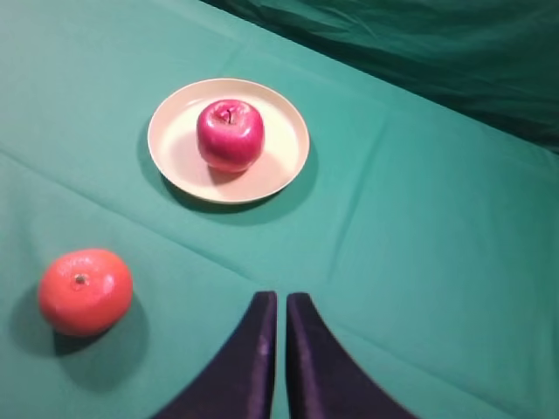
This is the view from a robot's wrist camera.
Q1. What's the distance from my viewpoint to the surface at <369, 114>? Use millimetres.
A1. 629 millimetres

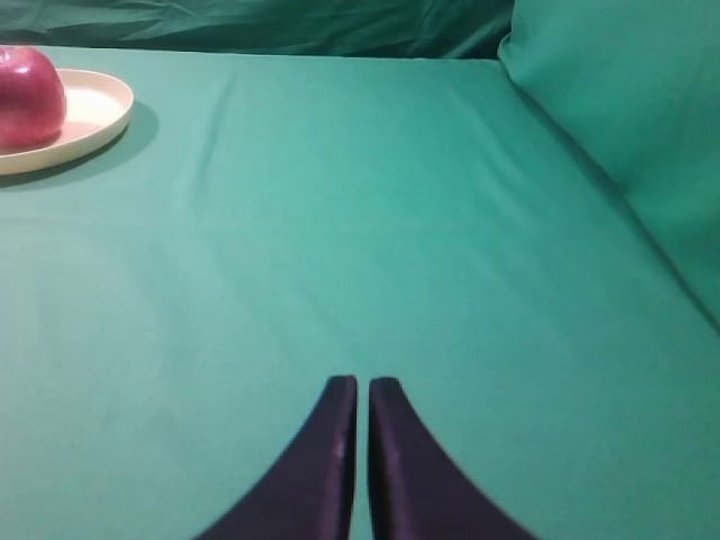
Q2. What's the distance from my viewpoint to the surface at <42, 131>? Use millimetres.
A2. 490 millimetres

